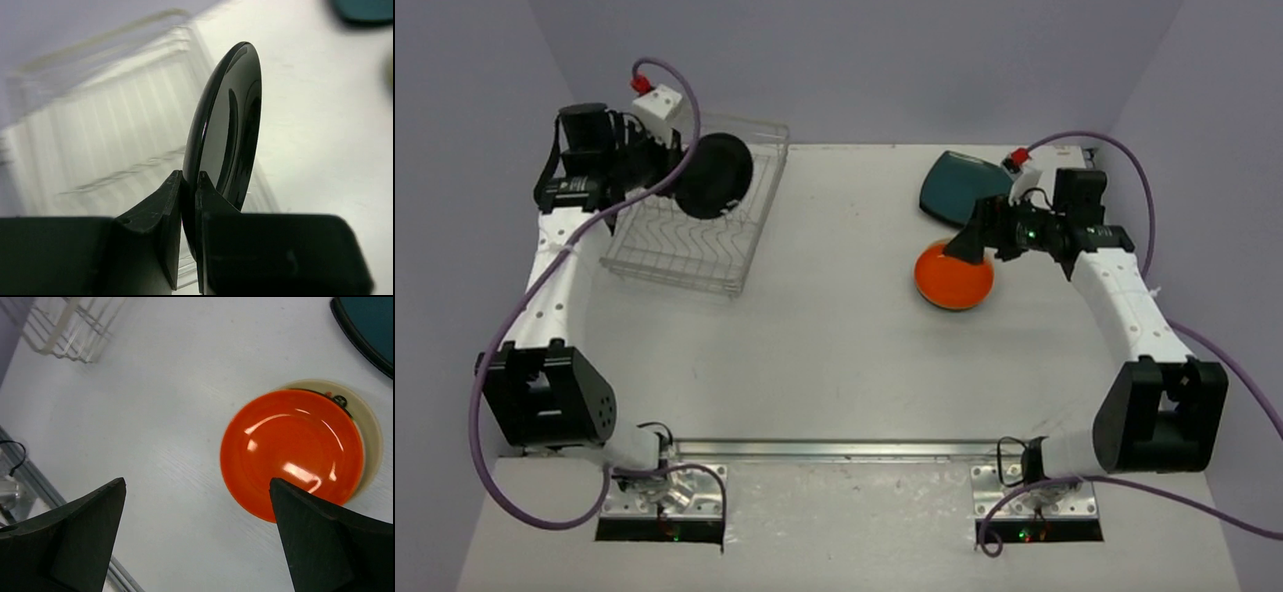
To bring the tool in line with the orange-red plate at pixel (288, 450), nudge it right.
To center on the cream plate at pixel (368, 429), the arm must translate right.
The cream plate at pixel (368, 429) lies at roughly 9.5 inches from the camera.
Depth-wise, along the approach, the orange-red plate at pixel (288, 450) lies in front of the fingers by 4.1 inches.
